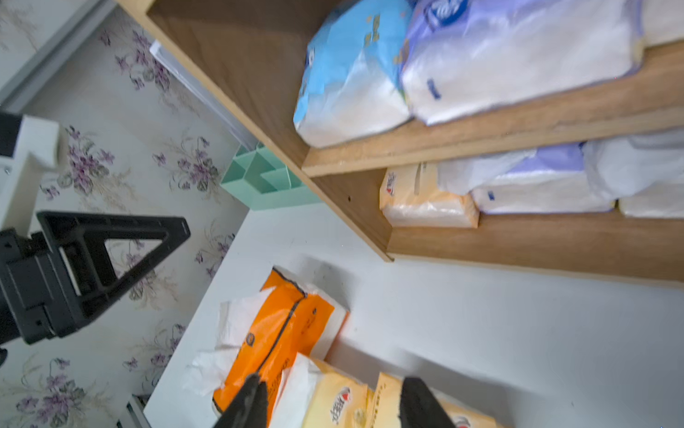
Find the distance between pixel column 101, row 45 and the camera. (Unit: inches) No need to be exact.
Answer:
20 inches.
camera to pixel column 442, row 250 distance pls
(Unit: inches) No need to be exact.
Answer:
13 inches.
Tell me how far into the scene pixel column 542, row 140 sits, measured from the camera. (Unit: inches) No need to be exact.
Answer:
6 inches.
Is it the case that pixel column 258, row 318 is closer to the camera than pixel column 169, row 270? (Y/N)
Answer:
Y.
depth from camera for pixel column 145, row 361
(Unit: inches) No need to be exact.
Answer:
23 inches.
